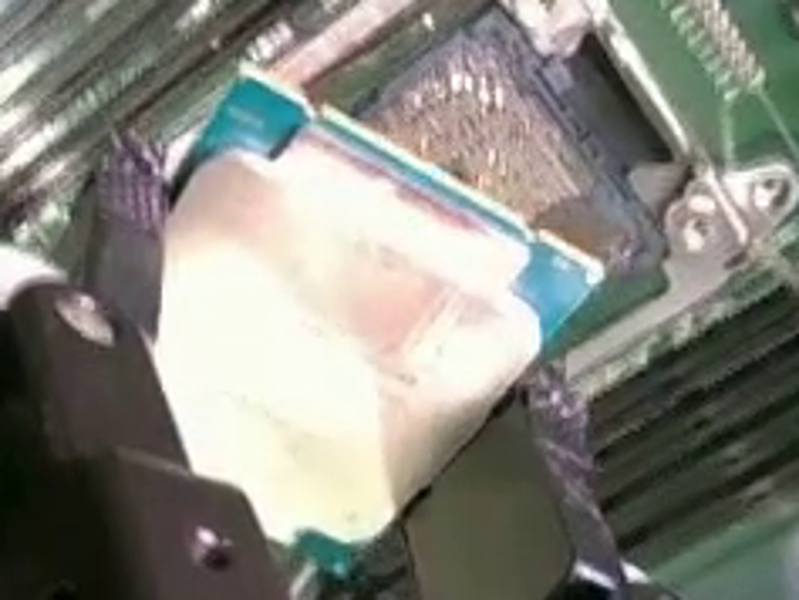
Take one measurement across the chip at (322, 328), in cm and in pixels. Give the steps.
Real size: about 4.1 cm
Endpoints: (163, 229), (478, 425)
Size in pixels = sqrt((478 - 163)^2 + (425 - 229)^2) = 371 px
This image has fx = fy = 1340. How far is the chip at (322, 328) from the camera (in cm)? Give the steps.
Distance from the camera = focal length * real size / size in pixels = 1340 * 4.1 / 371 = 14.8 cm
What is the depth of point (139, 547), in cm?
8.2
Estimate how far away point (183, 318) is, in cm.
13.9
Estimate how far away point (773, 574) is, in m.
0.247
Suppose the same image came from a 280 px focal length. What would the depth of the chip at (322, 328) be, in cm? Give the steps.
Distance from the camera = focal length * real size / size in pixels = 280 * 4.1 / 371 = 3.1 cm
